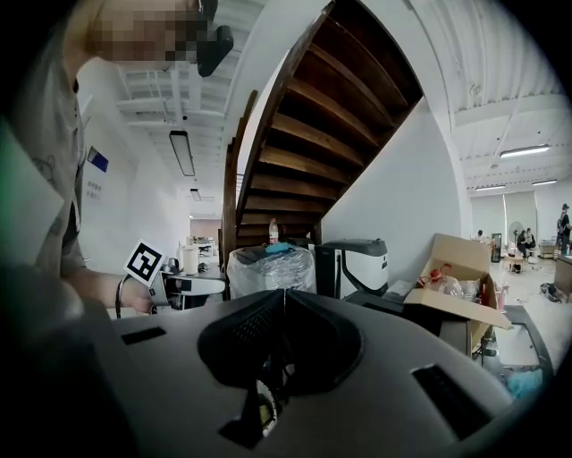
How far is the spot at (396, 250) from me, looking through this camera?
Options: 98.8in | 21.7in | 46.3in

46.3in

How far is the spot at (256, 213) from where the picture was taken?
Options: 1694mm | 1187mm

1694mm

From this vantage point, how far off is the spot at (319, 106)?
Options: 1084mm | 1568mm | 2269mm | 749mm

749mm

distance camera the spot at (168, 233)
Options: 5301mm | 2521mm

2521mm

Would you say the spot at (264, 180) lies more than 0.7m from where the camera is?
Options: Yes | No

Yes

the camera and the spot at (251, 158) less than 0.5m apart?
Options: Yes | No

No

